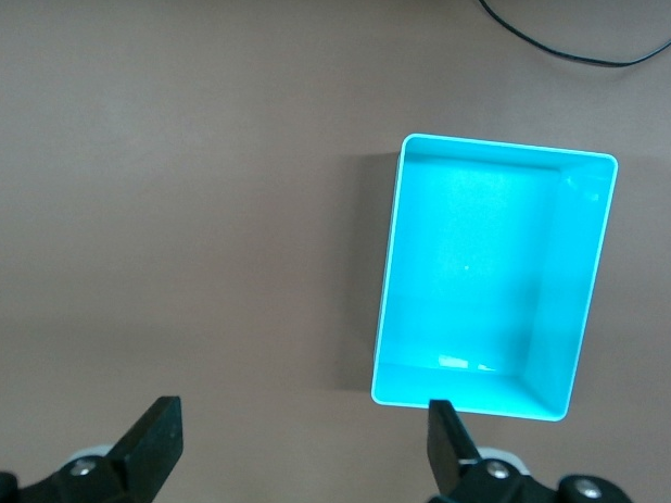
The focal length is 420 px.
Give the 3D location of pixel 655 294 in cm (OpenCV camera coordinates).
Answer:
(44.8, 6.1, 58.0)

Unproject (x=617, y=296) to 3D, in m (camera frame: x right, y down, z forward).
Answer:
(0.395, 0.063, 0.581)

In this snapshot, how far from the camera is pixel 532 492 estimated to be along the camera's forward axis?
3.97 inches

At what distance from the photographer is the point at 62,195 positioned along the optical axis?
1.887 ft

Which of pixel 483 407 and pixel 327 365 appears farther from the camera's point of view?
pixel 327 365

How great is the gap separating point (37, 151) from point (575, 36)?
2.375 feet

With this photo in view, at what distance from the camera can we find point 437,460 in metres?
0.133

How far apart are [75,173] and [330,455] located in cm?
54.4

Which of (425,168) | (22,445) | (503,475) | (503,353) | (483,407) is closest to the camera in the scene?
(503,475)

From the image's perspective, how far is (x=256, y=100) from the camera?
1.808 feet

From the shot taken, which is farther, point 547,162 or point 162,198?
point 162,198

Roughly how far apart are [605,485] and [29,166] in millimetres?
695

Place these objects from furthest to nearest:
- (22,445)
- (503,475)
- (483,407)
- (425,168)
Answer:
(22,445), (425,168), (483,407), (503,475)

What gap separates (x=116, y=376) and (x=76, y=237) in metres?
0.210

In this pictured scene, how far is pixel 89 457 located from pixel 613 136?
0.650 meters

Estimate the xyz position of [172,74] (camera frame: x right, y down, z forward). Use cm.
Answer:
(-21.3, -23.1, 54.8)

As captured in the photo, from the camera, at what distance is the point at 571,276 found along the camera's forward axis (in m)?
0.513

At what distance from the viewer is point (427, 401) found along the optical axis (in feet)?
1.682

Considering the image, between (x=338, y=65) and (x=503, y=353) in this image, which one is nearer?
(x=338, y=65)

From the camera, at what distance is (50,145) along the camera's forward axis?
0.565m

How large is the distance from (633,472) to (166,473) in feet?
2.450

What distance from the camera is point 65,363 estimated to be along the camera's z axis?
2.012 feet

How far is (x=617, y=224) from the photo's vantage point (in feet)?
1.857
